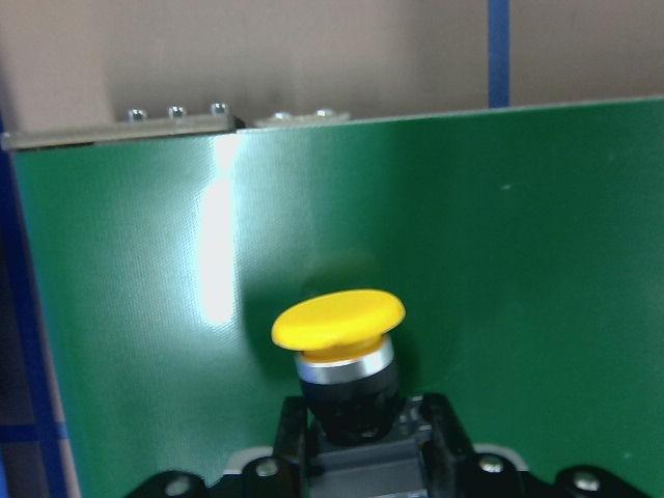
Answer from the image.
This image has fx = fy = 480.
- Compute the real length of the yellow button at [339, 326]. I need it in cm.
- 4.2 cm
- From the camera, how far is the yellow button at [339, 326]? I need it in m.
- 0.142 m
